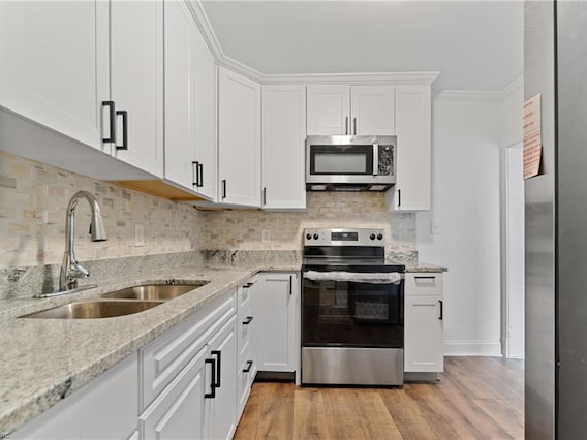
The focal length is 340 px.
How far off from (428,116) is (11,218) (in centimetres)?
276

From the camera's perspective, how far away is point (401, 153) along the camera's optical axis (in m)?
2.80

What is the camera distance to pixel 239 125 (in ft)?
8.87

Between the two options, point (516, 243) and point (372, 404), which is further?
point (516, 243)

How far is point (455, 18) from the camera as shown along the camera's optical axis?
6.61 ft

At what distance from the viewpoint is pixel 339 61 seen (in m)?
2.57

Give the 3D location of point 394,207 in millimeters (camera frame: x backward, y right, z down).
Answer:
(-2817, 853, -109)

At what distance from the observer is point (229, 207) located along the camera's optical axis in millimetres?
2837

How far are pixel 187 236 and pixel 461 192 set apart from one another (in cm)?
251

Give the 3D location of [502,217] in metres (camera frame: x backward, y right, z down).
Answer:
(-3.09, 1.96, -0.02)

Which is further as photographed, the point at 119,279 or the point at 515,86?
the point at 515,86

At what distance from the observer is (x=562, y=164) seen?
0.58m

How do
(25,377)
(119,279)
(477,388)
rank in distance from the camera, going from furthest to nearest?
(477,388) → (119,279) → (25,377)

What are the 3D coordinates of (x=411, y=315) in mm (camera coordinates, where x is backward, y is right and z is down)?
(-2558, 911, 733)

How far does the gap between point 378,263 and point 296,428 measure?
4.18 ft

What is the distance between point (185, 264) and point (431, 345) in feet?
6.54

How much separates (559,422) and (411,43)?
2.36 meters

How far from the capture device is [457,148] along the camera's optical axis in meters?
3.17

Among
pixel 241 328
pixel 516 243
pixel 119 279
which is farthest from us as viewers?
pixel 516 243

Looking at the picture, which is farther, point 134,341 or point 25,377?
point 134,341

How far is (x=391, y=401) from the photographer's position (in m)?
2.30

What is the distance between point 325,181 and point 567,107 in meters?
2.21

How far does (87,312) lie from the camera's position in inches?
49.4
